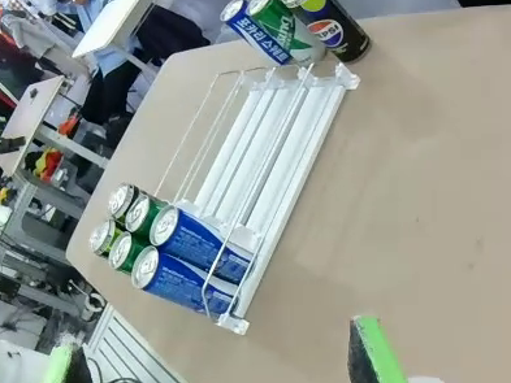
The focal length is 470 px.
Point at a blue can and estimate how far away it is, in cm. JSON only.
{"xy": [178, 234], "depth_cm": 52.7}
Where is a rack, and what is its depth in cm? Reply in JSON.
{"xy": [247, 172], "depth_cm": 70.7}
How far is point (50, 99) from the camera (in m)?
2.23
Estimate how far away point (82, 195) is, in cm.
314.2
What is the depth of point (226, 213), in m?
0.70
